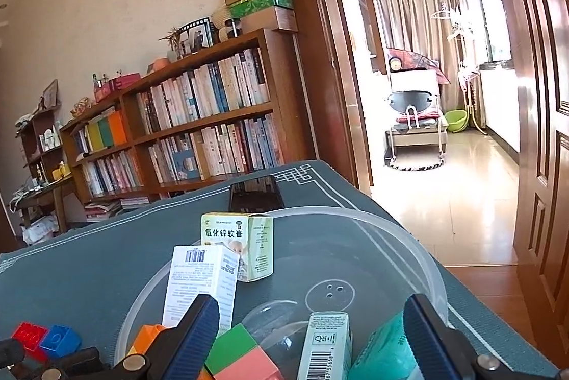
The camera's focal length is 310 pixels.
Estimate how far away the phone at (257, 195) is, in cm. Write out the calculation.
Actual span ~ 7.3 cm
Edge pixels: (228, 202), (279, 191)
Span in the image = sqrt((279 - 228)**2 + (202 - 191)**2) = 52 px
Depth = focal length * actual span / span in the image = 310 * 7.3 / 52 = 43.5 cm
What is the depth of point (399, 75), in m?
3.967
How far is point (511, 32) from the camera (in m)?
0.883
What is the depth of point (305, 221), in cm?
27.0
